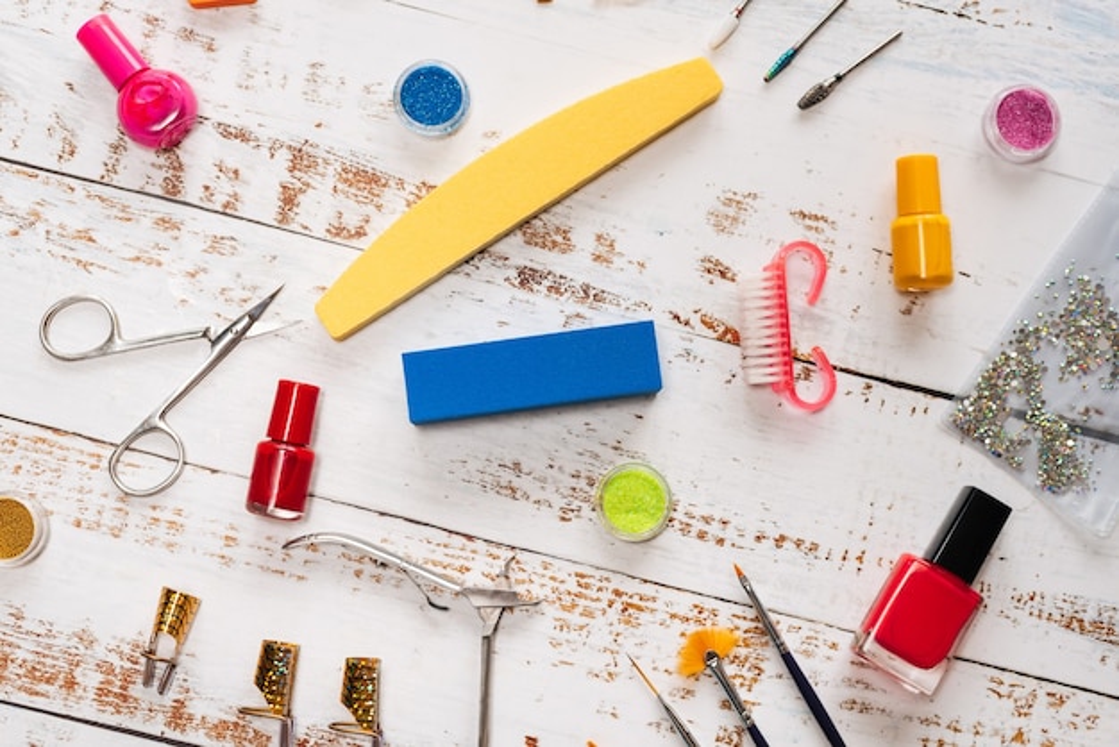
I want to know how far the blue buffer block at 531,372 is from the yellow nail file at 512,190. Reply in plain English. Roughly 6.9 centimetres.
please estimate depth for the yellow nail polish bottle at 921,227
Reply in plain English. 63.1 centimetres, roughly.
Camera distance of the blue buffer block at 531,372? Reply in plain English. Around 63.7 centimetres.
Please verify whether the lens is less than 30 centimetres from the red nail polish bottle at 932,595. No
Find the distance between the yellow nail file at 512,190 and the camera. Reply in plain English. I'd say 64.3 centimetres.
